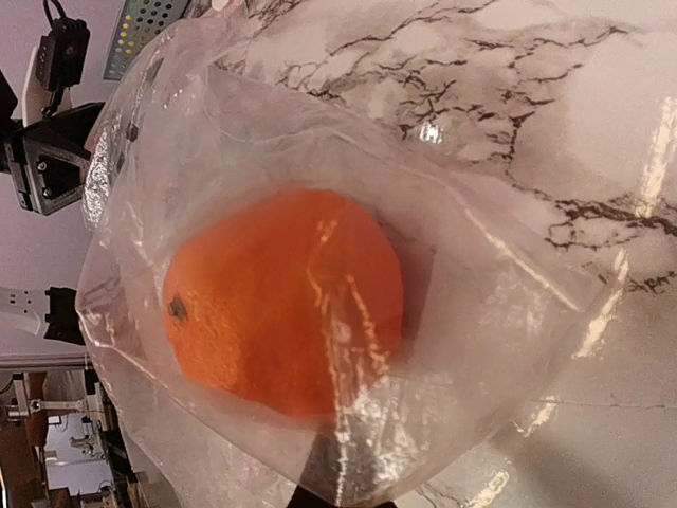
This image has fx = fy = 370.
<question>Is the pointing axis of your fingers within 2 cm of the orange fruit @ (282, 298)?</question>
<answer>No</answer>
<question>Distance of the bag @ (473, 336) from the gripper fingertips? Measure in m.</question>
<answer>About 0.049 m</answer>
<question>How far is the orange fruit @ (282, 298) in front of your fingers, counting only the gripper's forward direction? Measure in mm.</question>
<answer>About 15 mm</answer>
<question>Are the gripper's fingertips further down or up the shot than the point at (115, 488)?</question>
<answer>Up</answer>
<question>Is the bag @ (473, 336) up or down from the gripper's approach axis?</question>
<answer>Up</answer>
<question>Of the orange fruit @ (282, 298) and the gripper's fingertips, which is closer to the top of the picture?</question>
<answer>The orange fruit @ (282, 298)</answer>
